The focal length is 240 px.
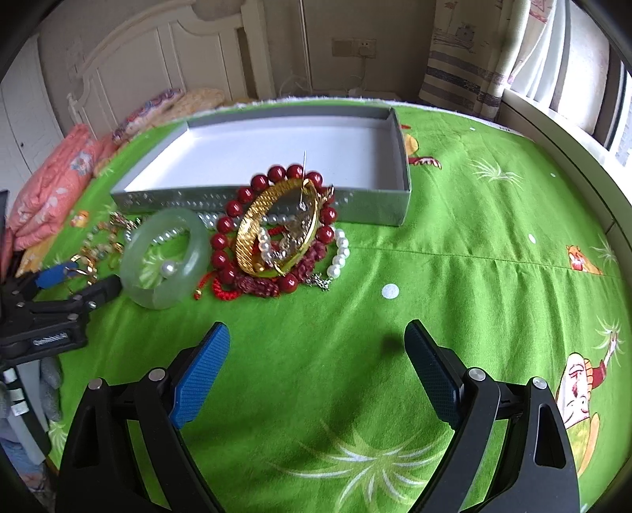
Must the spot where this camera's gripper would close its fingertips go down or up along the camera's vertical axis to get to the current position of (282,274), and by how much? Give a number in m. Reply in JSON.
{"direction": "up", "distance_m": 0.029}

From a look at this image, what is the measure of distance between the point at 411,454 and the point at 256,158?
26.8cm

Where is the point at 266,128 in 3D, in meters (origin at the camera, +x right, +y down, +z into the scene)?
(-0.066, -0.170, 0.274)

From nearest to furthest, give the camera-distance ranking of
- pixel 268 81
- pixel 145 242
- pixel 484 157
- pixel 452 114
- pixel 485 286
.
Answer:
pixel 485 286, pixel 145 242, pixel 484 157, pixel 452 114, pixel 268 81

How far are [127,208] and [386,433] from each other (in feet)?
0.948

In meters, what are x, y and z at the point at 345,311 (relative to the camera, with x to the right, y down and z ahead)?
(0.015, 0.028, 0.129)

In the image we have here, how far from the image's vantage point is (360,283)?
0.456ft

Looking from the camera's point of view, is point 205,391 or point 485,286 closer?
point 205,391

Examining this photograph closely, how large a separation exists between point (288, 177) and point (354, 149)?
0.120m

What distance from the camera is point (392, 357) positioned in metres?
0.112

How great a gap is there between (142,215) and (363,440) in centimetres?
26.2

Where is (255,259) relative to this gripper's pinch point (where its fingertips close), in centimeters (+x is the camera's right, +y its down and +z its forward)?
(-3.7, -3.7, 0.9)

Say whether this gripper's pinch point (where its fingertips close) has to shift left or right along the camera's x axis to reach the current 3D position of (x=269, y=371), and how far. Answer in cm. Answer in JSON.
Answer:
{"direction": "left", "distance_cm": 2.5}

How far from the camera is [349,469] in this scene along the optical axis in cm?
8.0

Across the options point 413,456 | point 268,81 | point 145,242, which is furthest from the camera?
point 268,81

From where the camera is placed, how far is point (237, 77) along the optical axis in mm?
796

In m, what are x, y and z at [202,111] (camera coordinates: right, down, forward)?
(-0.453, -0.586, 0.744)

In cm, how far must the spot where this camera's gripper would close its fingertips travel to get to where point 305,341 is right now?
1.2

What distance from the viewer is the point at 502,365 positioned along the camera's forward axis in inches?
3.85

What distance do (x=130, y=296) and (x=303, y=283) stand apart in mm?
119

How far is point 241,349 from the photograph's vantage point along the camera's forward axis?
0.395 feet

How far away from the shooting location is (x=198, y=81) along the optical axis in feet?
2.610

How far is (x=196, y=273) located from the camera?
0.139 meters

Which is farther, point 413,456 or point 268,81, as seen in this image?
point 268,81

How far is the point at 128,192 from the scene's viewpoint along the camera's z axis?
17.5 centimetres

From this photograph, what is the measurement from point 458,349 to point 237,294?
0.129 meters

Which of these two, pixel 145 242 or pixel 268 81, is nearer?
pixel 145 242
